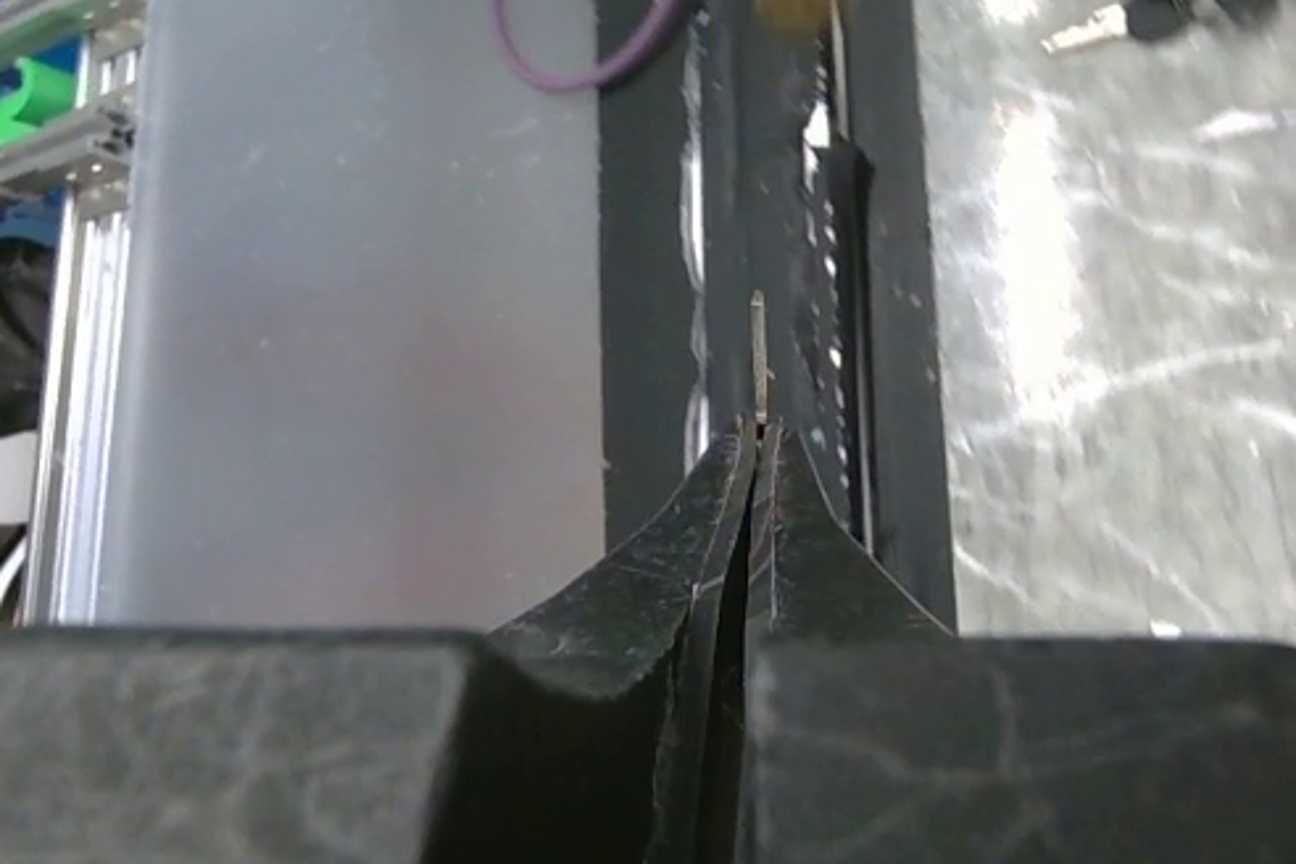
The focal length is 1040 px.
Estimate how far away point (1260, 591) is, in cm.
33.3
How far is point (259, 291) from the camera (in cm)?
59.1
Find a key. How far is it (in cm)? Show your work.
Pixel: (1149, 17)
Edge pixels: (1063, 28), (1191, 13)
Size in pixels = √((1191 − 1063)² + (28 − 13)²) = 129 px
Actual size ≈ 4.7 cm
Depth = focal length × actual size / size in pixels = 1040 × 4.7 / 129 = 37.9 cm
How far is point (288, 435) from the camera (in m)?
0.557
